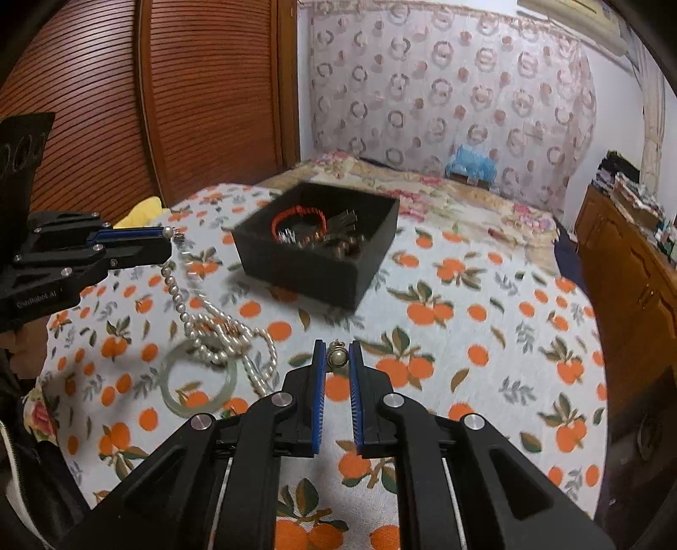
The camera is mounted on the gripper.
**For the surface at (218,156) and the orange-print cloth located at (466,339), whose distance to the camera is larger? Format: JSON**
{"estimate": "surface at (218,156)"}

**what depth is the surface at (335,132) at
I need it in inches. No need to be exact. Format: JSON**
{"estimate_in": 78}

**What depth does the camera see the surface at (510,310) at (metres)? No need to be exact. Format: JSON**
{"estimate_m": 0.22}

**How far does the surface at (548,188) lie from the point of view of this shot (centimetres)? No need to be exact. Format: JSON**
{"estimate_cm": 136}

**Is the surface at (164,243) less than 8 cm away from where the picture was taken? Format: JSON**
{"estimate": false}

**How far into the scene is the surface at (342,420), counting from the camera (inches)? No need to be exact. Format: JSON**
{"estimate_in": 6}

